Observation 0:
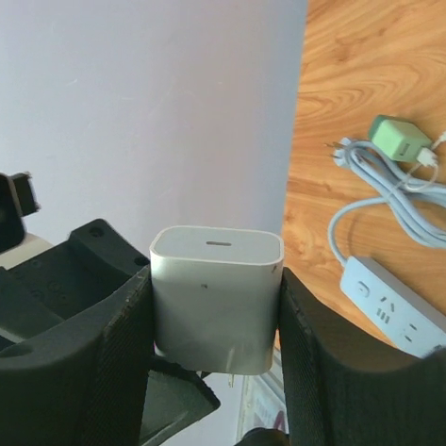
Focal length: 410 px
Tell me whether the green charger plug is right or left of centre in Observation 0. right
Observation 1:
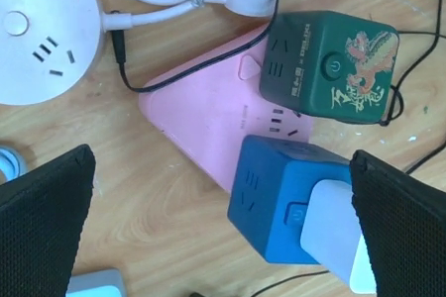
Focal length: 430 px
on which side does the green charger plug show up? right
